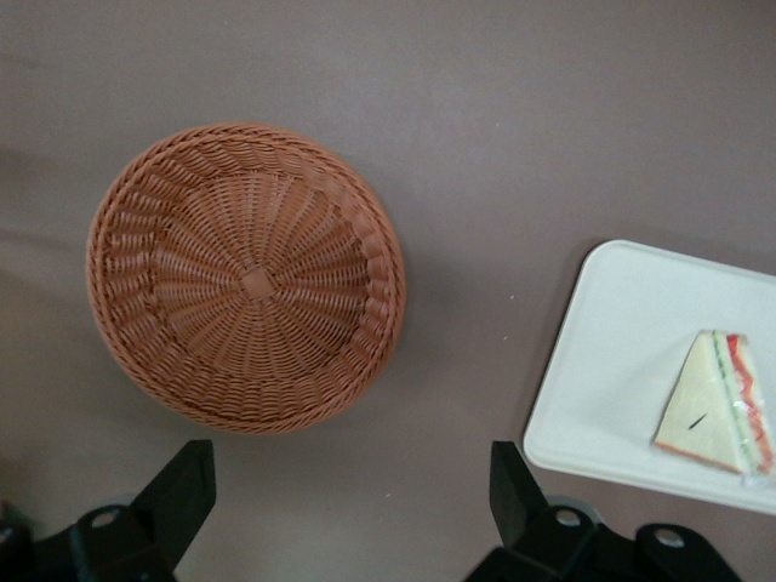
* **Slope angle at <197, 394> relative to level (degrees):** 64
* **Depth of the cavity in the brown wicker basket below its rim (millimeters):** 45
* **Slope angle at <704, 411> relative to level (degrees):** 86
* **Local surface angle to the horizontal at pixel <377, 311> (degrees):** 62
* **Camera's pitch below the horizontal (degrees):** 76
